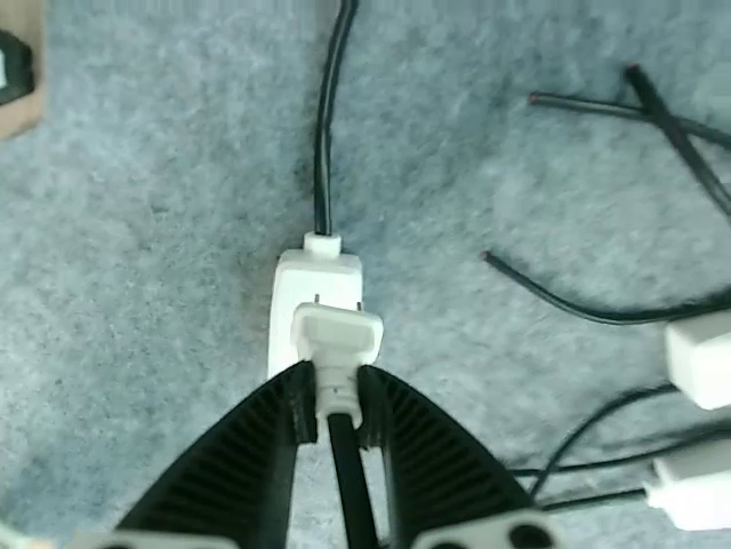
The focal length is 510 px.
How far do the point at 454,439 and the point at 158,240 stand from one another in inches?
4.83

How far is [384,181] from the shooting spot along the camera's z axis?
169 mm

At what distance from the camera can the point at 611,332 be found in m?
0.195

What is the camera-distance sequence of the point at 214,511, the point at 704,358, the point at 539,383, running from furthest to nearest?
1. the point at 539,383
2. the point at 704,358
3. the point at 214,511

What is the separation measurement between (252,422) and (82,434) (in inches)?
5.35

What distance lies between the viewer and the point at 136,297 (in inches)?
7.05

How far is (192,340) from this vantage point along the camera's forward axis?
0.612 ft

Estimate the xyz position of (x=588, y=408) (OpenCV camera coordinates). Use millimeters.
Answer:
(84, 53, 207)

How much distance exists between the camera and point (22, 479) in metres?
0.204

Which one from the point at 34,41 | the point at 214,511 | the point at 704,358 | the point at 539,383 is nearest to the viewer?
the point at 214,511

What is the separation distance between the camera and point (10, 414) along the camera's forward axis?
0.193 m

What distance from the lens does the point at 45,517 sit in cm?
21.1

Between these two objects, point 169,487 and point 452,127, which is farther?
point 452,127

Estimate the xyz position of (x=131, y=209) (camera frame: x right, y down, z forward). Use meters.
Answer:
(-0.080, -0.021, 0.167)

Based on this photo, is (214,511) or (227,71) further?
(227,71)

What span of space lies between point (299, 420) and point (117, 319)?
0.345ft

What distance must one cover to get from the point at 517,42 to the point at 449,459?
0.406ft

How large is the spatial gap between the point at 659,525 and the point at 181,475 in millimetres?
233

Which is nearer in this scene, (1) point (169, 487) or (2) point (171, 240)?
(1) point (169, 487)

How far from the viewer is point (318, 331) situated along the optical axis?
131mm

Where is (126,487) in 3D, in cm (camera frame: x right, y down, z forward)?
(-10.2, 8.6, 20.8)

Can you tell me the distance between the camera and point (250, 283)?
0.179m

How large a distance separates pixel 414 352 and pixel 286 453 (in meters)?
0.097
